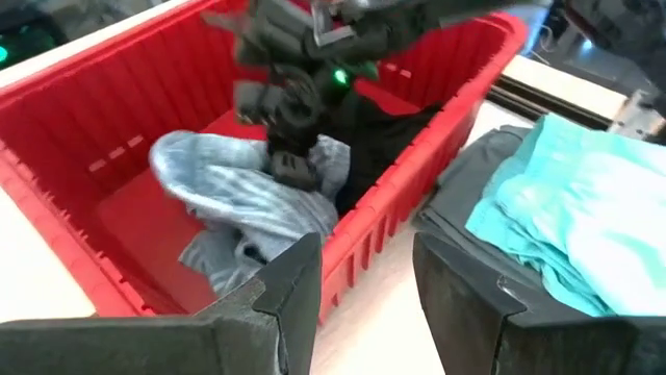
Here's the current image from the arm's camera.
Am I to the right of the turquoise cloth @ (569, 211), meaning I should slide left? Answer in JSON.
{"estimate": false}
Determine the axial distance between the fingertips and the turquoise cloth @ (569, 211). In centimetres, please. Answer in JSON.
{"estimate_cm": 27.3}
